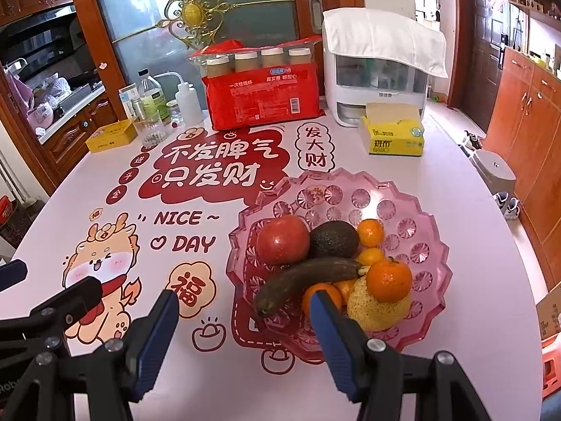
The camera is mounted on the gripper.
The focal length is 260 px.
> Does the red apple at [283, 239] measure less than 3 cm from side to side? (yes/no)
No.
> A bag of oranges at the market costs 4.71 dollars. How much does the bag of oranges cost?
The bag of oranges costs 4.71 dollars.
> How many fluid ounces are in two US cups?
Two US cups contain 16 fluid ounces.
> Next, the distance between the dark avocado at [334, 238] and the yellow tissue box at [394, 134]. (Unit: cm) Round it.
32
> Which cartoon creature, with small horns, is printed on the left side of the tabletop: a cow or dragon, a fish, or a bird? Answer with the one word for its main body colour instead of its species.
Orange
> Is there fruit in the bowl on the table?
Yes, several pieces.
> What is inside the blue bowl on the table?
The bowl is pink, not blue; it holds produce.
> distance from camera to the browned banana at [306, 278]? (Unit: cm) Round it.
27
